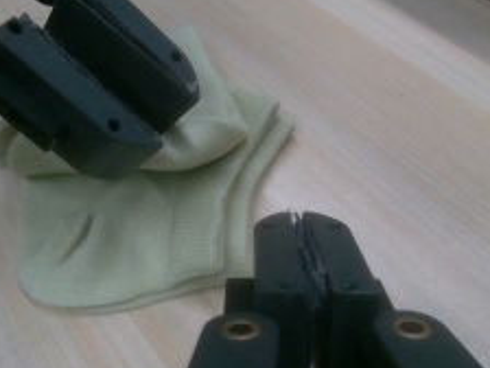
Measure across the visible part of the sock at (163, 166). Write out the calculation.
Actual span ≈ 10.3 cm
Endpoints: (14, 207), (291, 131)
Span in the image = √((291 − 14)² + (207 − 131)²) = 287 px
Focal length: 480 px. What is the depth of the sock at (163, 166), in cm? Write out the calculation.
Distance = focal length × actual span / span in the image = 480 × 10.3 / 287 = 17.2 cm
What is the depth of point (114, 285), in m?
0.149
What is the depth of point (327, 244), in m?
0.082
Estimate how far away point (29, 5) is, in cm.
24.0
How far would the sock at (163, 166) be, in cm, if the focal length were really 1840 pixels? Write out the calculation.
Distance = focal length × actual span / span in the image = 1840 × 10.3 / 287 = 66.0 cm
